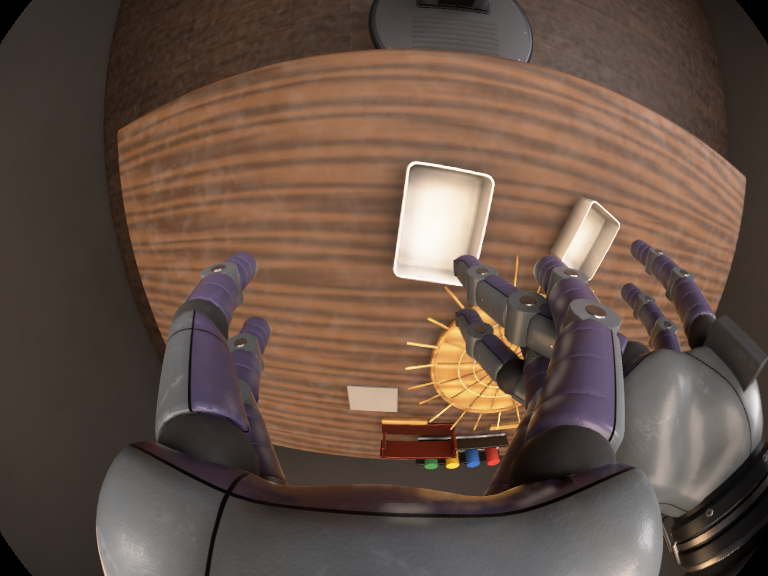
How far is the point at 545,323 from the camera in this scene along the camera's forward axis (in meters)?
0.11

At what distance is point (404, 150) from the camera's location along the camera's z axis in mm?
401

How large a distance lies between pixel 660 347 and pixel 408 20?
3.504ft

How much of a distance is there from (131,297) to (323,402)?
6.588 feet

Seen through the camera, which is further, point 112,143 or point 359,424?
point 112,143

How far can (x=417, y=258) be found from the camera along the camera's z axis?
0.47 metres

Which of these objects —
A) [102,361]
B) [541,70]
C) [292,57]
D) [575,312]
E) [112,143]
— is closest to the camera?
[575,312]

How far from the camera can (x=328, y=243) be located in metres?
0.48

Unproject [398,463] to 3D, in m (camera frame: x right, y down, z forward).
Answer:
(0.114, 1.377, 1.849)

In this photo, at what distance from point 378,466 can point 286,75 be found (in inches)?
90.38

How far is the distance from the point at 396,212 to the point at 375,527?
0.45 m

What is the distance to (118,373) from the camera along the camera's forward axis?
1.29 metres

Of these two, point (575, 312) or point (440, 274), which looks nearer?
point (575, 312)

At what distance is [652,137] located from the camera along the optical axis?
0.31 meters

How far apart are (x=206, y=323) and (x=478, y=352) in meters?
0.15

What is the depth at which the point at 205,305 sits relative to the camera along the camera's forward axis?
0.08 metres

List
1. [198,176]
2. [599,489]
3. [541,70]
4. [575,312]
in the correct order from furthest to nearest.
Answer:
[198,176] > [541,70] > [575,312] > [599,489]

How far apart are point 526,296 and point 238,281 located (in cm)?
14.3

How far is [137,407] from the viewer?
142.4cm

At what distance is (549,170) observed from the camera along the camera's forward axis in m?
0.39

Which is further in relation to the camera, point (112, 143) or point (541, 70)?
point (112, 143)

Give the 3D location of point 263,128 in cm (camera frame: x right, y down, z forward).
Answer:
(-21.1, -27.9, 39.2)

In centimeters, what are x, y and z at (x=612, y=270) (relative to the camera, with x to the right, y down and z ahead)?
(49.7, -3.8, 45.1)
